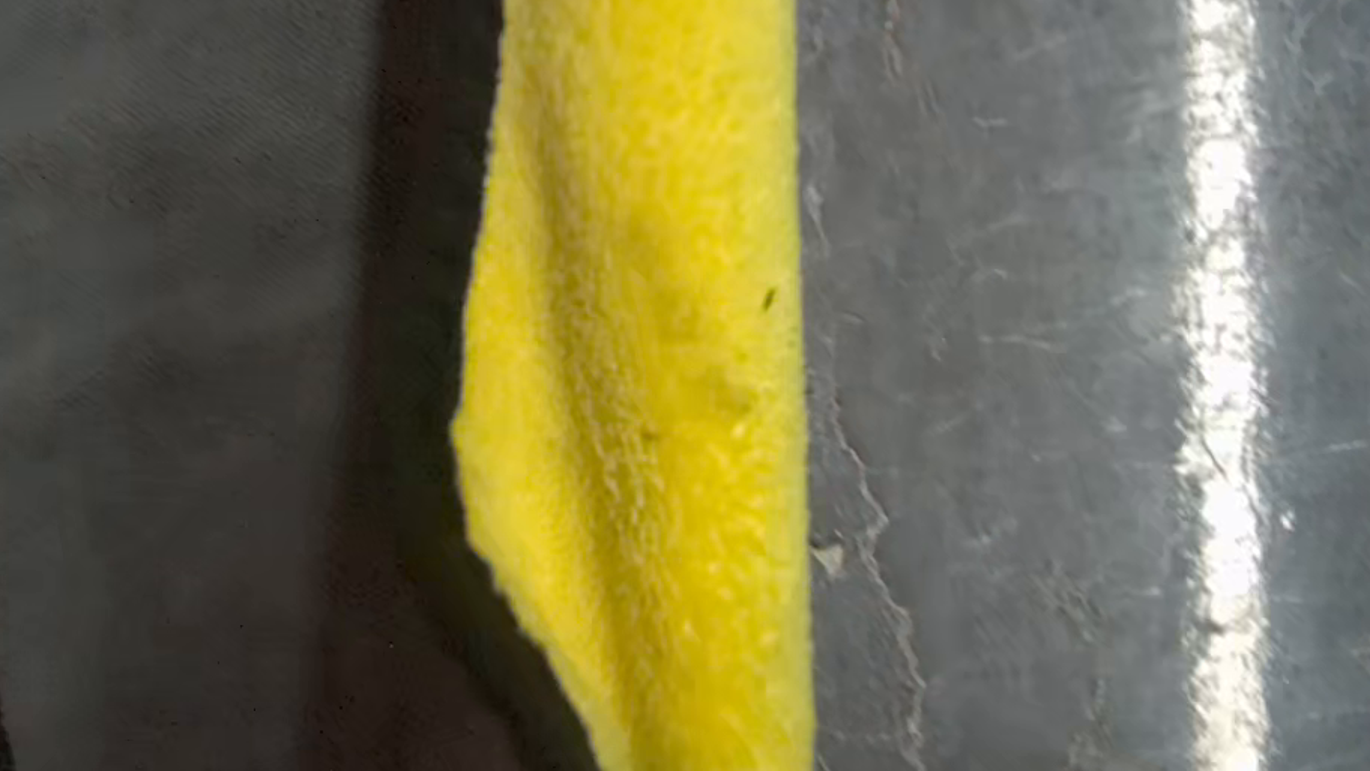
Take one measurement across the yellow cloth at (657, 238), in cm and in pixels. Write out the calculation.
Actual span ≈ 3.3 cm
Endpoints: (478, 244), (798, 235)
Span in the image = sqrt((798 - 478)^2 + (244 - 235)^2) = 320 px
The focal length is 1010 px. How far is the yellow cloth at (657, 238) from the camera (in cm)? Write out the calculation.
Distance = focal length * actual span / span in the image = 1010 * 3.3 / 320 = 10.4 cm
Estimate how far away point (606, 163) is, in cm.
10.2
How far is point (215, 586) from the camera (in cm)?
21.4
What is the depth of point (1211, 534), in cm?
18.8
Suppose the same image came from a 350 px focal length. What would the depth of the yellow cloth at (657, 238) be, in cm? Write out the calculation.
Distance = focal length * actual span / span in the image = 350 * 3.3 / 320 = 3.6 cm
